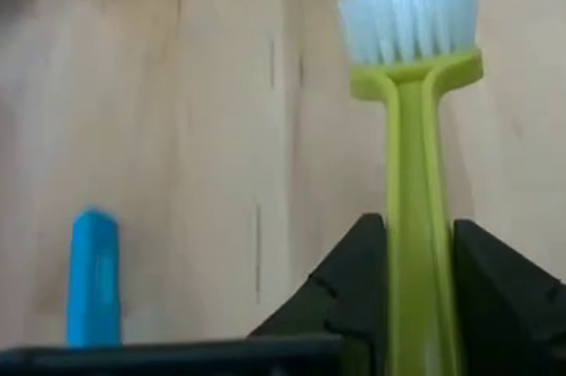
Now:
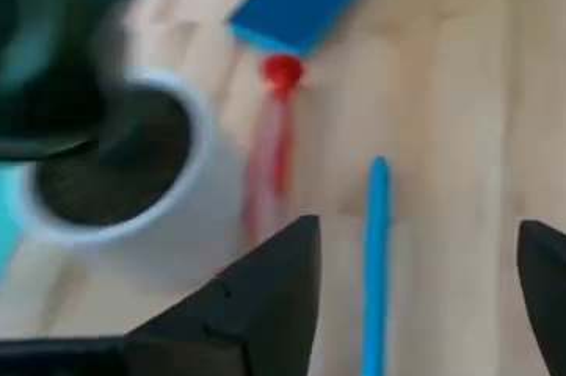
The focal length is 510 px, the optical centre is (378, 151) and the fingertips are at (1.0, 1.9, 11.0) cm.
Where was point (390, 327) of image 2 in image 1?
out of view
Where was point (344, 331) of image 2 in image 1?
out of view
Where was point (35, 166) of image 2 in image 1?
out of view
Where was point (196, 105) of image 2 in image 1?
out of view
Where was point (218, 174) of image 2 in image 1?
out of view
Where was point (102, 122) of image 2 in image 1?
out of view
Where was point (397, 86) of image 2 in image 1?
[122, 80]
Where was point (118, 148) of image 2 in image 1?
out of view
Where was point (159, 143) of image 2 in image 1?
out of view
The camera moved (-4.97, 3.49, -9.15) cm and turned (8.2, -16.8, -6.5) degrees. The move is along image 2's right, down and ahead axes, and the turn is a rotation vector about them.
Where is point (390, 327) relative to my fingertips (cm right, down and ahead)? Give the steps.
In image 1: out of view, so can't triangulate
Depth ≈ 24.7 cm
Right of the camera = (x - centre x) × depth / focal length = (390 - 378) × 24.7 / 510 = 0.6 cm
Down from the camera = (y - centre y) × depth / focal length = (327 - 151) × 24.7 / 510 = 8.5 cm
From the fingertips = (right, down, depth) - fingertips = (0.6, 8.5, 24.7) - (1.0, 1.9, 11.0) = (-0.4, 6.6, 13.7) cm
Is that point where the fingertips would close? no
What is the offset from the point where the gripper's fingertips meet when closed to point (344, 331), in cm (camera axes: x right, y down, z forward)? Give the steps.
In image 1: out of view, so can't triangulate
Depth ≈ 24.9 cm
Right of the camera = (x - centre x) × depth / focal length = (344 - 378) × 24.9 / 510 = -1.7 cm
Down from the camera = (y - centre y) × depth / focal length = (331 - 151) × 24.9 / 510 = 8.8 cm
From the fingertips = (right, down, depth) - fingertips = (-1.7, 8.8, 24.9) - (1.0, 1.9, 11.0) = (-2.7, 6.9, 13.9) cm
Is that point where the fingertips would close? no
